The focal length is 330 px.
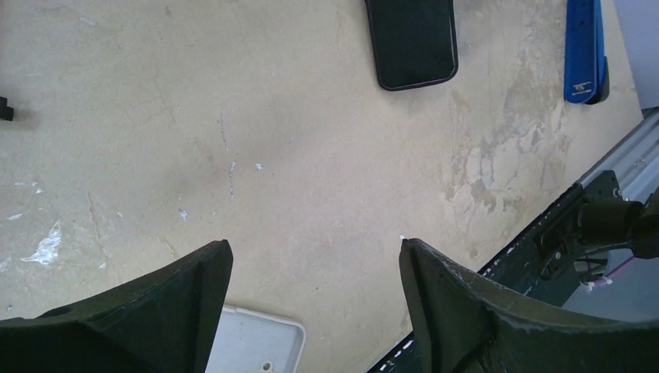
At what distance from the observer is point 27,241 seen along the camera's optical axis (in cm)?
21.9

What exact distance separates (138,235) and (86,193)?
45 millimetres

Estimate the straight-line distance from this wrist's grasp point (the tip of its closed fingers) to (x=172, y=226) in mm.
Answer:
160

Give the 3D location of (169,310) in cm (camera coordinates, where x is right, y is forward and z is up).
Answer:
(-4.7, 9.5, -3.5)

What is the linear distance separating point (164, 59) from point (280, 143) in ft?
0.36

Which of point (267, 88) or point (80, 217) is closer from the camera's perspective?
point (80, 217)

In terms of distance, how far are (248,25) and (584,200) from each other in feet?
1.62

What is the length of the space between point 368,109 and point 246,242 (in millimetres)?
171

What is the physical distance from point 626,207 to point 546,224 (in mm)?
90

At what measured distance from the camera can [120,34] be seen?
0.24 meters

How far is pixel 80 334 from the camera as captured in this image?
0.206 feet

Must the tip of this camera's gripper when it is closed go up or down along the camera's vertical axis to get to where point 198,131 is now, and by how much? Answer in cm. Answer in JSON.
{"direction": "up", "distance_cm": 7.1}

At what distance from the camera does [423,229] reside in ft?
1.19

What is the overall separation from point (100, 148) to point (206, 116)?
3.03 inches

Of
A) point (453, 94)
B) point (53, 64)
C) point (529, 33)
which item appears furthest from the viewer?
point (529, 33)

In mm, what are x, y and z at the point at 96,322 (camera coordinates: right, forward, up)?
(-48, 67, -27)

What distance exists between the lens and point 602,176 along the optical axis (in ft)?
1.62

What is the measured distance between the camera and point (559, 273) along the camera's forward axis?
44.9 centimetres

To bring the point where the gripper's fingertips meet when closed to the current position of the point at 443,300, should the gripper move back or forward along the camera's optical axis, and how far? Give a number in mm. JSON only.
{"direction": "back", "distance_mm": 45}

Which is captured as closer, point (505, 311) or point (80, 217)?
point (505, 311)

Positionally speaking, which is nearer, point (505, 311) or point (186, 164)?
point (505, 311)

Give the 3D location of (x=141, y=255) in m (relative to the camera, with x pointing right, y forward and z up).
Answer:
(-0.145, 0.248, -0.049)

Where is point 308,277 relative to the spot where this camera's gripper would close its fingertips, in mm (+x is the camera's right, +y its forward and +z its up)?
(-16, 157, -55)

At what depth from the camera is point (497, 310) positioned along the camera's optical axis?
72mm

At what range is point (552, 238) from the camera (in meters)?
0.44

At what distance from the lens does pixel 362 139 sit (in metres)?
0.33

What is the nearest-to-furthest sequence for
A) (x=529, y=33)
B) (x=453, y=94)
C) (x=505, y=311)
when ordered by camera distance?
(x=505, y=311) → (x=453, y=94) → (x=529, y=33)
